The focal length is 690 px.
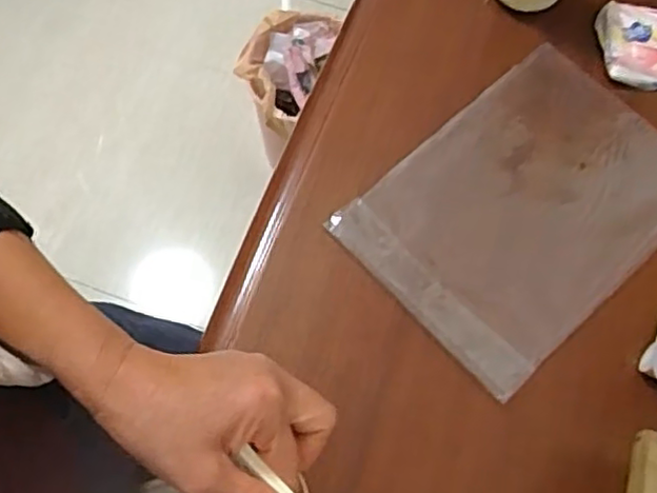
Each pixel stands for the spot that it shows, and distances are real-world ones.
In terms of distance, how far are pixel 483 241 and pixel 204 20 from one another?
4.293 ft

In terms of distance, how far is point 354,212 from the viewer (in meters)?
0.552

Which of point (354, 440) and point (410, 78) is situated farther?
point (410, 78)

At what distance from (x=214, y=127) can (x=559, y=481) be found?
3.973ft

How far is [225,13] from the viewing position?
166.6cm

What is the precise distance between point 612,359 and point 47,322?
1.331ft

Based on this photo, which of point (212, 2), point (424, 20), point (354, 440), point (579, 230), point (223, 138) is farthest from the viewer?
point (212, 2)

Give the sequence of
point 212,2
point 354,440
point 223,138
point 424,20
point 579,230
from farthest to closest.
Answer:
point 212,2
point 223,138
point 424,20
point 579,230
point 354,440

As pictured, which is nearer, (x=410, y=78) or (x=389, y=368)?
(x=389, y=368)

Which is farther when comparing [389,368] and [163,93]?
[163,93]

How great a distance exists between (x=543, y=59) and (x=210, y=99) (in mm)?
1082

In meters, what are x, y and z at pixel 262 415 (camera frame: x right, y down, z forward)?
(-0.031, 0.080, 0.321)

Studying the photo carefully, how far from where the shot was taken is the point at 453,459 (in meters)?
0.500

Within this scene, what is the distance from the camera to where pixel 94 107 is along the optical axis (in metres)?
1.571

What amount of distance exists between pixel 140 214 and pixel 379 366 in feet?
3.473

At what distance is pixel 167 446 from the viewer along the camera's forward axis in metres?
0.309

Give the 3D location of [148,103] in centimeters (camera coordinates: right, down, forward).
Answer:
(-41.4, -32.8, 156.9)

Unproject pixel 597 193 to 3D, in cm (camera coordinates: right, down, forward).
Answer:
(21.4, -4.2, 56.9)

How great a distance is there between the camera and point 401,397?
51.1 cm

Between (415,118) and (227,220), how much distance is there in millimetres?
913

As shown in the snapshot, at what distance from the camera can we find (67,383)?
1.042 feet

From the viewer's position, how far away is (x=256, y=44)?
129.7 cm

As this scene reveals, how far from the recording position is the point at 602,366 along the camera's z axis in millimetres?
525
